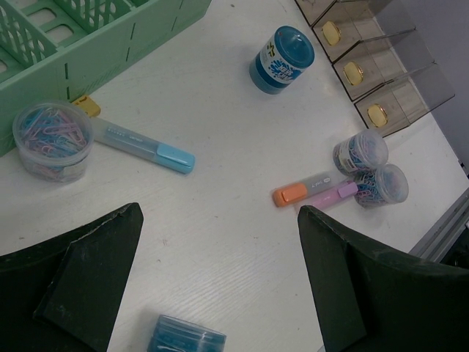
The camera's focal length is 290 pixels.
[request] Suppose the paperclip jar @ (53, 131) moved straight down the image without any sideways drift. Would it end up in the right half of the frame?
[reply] no
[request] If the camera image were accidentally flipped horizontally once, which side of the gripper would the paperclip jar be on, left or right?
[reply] right
